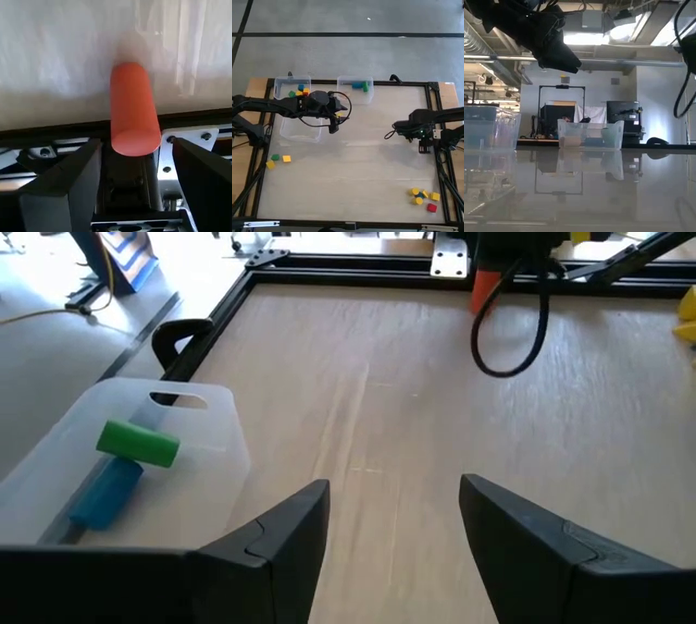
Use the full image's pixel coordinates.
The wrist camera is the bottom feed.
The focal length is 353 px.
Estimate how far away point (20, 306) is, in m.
2.32
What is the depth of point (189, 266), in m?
2.53
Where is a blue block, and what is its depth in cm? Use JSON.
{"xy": [107, 493], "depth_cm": 29.9}
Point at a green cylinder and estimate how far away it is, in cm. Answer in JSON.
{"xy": [138, 442], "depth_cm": 31.2}
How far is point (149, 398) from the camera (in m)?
0.32
